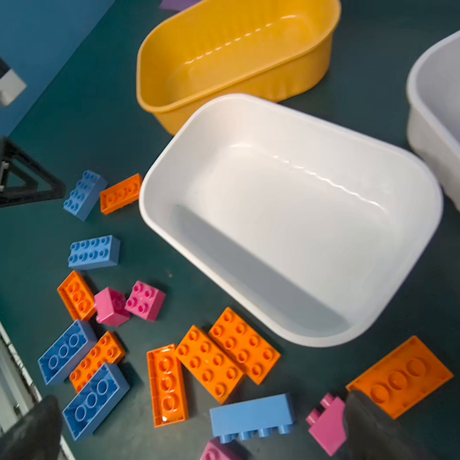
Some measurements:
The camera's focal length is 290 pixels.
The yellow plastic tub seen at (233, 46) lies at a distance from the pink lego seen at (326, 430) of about 457 millimeters.
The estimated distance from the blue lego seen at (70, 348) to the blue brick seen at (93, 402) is 63 millimeters.
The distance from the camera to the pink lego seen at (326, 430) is 210 millimeters.
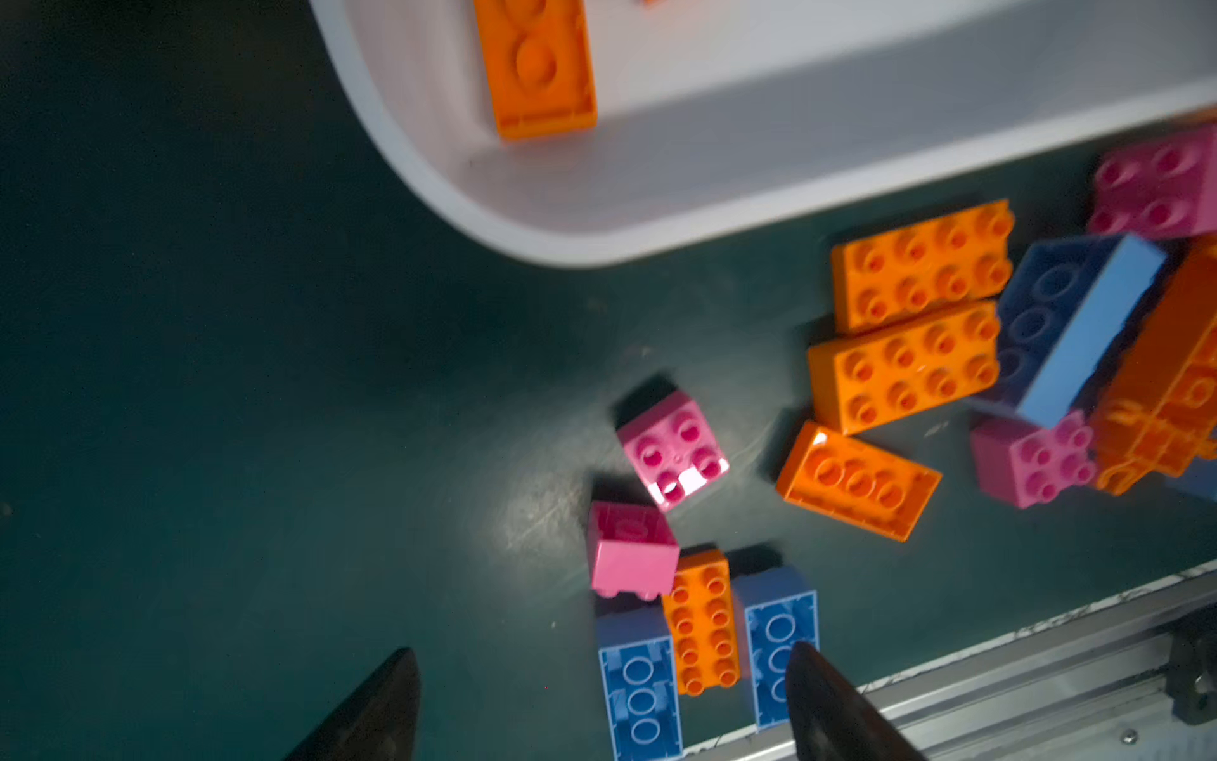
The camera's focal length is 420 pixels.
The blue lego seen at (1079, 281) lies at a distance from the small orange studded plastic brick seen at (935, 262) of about 49 millimeters.
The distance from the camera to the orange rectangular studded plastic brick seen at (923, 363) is 164 millimeters.
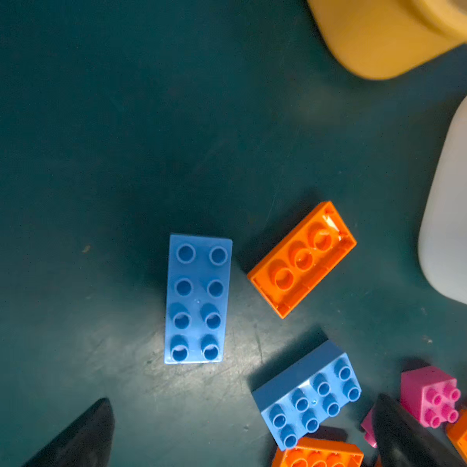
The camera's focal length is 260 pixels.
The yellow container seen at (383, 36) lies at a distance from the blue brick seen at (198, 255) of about 126 millimeters.
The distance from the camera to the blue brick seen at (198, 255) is 129 millimeters.
